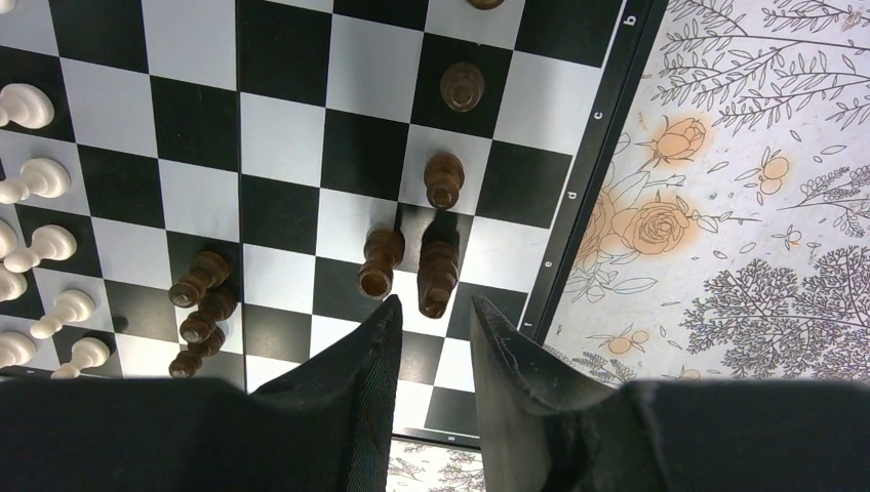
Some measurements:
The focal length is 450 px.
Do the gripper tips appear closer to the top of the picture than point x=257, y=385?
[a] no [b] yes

b

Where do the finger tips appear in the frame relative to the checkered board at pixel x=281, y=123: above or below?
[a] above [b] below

b

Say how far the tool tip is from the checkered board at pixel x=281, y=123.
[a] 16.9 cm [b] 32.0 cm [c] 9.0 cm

c

